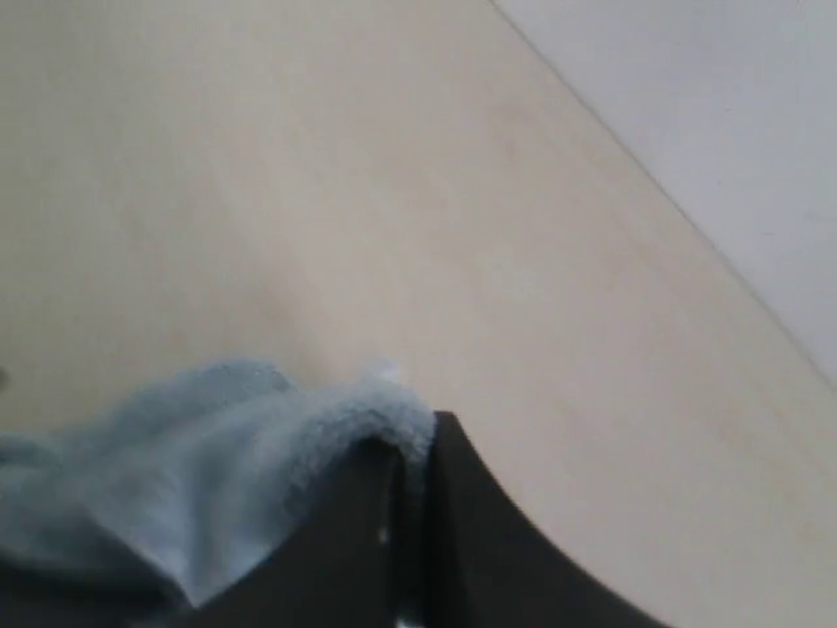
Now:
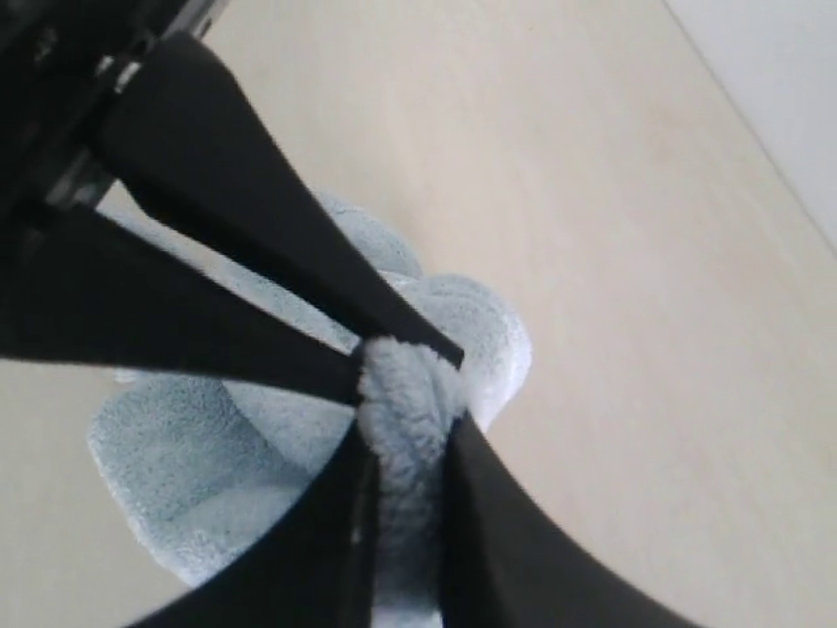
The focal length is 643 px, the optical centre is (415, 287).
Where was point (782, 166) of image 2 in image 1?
[586, 99]
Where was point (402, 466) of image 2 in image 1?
moved
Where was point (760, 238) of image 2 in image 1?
[583, 182]
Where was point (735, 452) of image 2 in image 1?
[611, 412]
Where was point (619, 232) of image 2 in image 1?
[453, 212]
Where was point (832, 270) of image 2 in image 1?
[651, 197]
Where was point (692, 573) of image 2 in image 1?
[602, 550]
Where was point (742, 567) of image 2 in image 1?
[642, 525]
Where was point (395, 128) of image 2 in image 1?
[179, 151]
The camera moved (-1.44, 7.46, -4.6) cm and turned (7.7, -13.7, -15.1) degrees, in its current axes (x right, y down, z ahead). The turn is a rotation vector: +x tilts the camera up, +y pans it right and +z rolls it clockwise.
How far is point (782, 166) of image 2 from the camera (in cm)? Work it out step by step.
Same point in image 1: (586, 99)
Lens distortion: small
Without the rotation = (586, 99) rotated by (-7.7, 13.7, 15.1) degrees = (794, 250)
Parallax in y = 250 − 166 = 84 px
Pixels from centre = 250 − 287 = -37 px
Depth = (focal length × move down − pixels from centre × move ahead) ÷ parallax = (643 × 7.46 − (-37) × (-4.6)) ÷ 84 = (4796.78 − 170.2) ÷ 84 = 4626.58 ÷ 84 = 55.1 cm
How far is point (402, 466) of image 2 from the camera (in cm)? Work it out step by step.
Same point in image 1: it moved, so can't triangulate
Depth ≈ 9.9 cm
